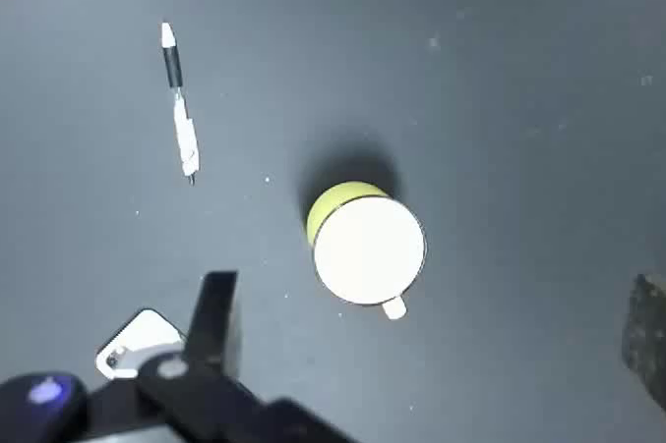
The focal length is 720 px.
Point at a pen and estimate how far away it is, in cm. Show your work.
Location: (187, 143)
Edges: (164, 21), (194, 183)
Size in pixels = √((194 - 164)² + (183 - 21)²) = 165 px
Physical size ≈ 14.2 cm
Distance = focal length × physical size / size in pixels = 720 × 14.2 / 165 = 62.0 cm
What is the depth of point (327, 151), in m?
0.66
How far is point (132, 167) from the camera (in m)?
0.64
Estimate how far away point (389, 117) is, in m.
0.66
